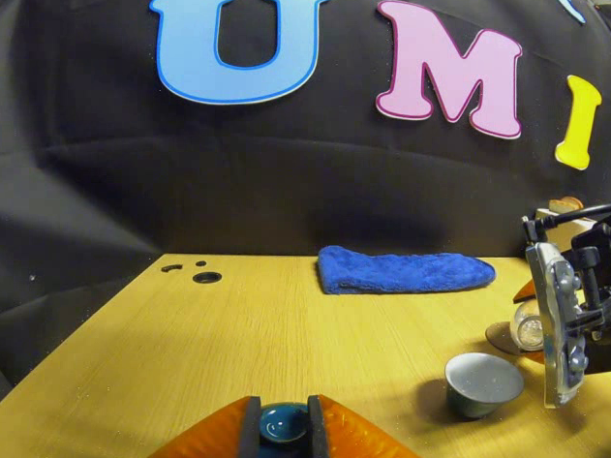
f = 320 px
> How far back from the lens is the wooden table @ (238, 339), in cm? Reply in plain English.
The range from the camera to the wooden table @ (238, 339) is 34.6 cm.
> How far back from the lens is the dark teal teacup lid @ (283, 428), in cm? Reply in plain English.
The range from the camera to the dark teal teacup lid @ (283, 428) is 10.3 cm.
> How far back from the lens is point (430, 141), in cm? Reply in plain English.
The range from the camera to point (430, 141) is 55.5 cm.
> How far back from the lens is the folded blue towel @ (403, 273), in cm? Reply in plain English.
The range from the camera to the folded blue towel @ (403, 273) is 55.8 cm.
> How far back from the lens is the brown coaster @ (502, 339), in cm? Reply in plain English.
The range from the camera to the brown coaster @ (502, 339) is 33.7 cm.
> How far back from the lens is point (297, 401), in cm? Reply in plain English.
The range from the camera to point (297, 401) is 24.1 cm.
